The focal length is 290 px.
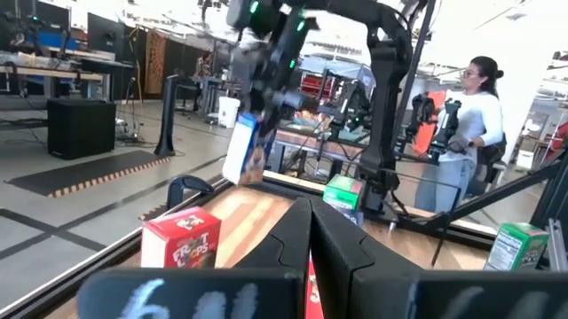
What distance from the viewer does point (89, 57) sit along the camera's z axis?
3325 mm

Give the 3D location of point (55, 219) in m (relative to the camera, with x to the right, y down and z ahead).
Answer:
(-1.556, 0.388, 1.919)

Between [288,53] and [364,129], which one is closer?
[288,53]

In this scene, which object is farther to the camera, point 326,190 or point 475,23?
point 475,23

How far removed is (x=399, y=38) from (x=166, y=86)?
3436 millimetres

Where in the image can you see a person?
[475, 116]

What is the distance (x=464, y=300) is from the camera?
0.036m

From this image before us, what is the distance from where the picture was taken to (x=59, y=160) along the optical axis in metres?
2.855

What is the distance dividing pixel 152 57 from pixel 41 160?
287.0 cm

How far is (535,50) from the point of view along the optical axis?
4.089 m

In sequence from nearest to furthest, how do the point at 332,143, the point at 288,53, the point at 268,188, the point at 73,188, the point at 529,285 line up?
the point at 529,285
the point at 288,53
the point at 268,188
the point at 332,143
the point at 73,188

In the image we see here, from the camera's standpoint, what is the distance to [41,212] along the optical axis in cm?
196.4

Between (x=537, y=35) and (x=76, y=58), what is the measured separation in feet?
19.767

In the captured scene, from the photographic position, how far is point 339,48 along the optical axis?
4.474 metres

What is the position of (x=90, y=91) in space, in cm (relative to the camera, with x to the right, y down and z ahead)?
(-242.5, -87.6, 353.9)

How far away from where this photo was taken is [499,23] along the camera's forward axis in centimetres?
418.9

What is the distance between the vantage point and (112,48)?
3724 millimetres

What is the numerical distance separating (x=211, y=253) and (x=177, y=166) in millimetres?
3273
